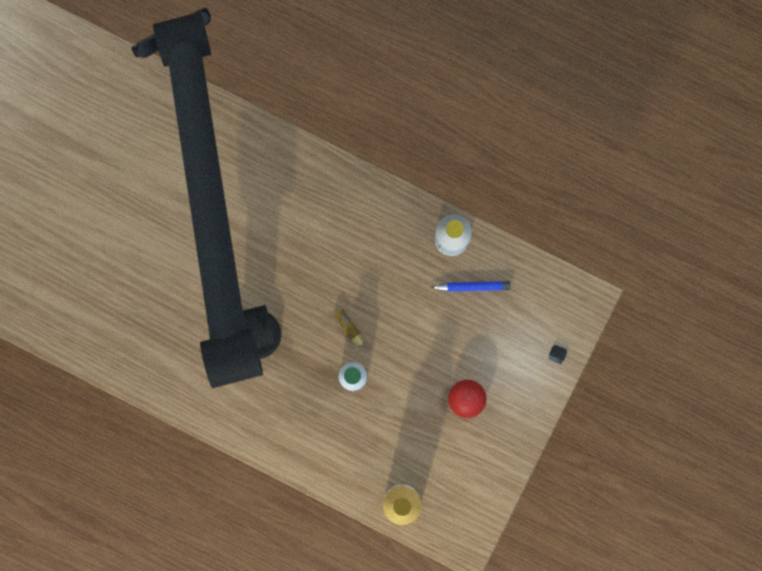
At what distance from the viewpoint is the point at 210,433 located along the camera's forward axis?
3097 mm

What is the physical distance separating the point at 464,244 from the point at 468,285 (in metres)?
0.115

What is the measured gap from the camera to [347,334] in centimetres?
309.7

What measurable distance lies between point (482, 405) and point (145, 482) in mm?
1157

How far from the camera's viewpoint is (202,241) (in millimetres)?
2455

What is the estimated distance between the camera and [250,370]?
93.85 inches

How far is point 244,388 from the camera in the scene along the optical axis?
3.104m

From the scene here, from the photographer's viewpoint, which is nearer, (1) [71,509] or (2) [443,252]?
(2) [443,252]

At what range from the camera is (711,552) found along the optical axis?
391.3cm

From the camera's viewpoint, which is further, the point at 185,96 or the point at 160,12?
the point at 160,12

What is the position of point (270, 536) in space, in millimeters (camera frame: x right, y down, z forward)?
(-246, 562, 3922)

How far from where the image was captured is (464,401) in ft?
9.966

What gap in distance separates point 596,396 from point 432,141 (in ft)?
2.258

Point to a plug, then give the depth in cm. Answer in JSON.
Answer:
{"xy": [557, 354], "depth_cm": 309.7}

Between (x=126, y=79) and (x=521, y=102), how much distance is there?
1156 millimetres

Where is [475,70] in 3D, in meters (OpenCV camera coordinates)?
(0.217, -0.492, 4.011)

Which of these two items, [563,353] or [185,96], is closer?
[185,96]

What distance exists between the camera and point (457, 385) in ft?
10.014
